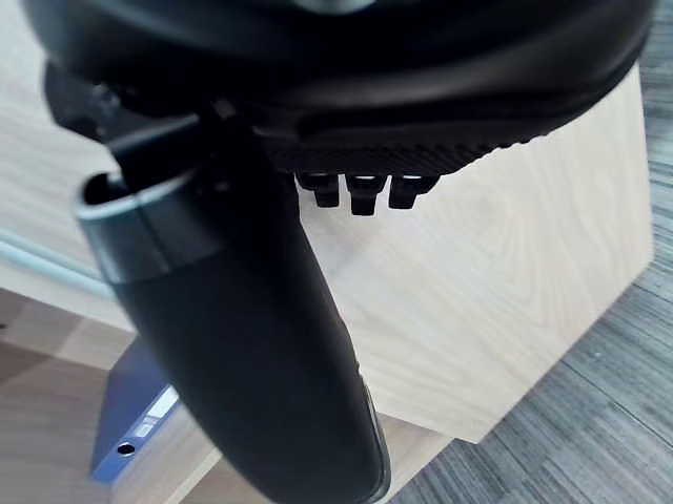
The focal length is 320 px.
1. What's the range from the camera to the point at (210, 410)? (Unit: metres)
0.067 m
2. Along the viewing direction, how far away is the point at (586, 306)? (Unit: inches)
20.9 in
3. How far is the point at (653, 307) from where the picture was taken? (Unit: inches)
20.8 in
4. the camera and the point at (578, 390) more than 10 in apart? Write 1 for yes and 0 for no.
1
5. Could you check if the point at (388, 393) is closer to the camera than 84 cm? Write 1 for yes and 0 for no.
1
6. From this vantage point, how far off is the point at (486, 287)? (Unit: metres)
0.388 m
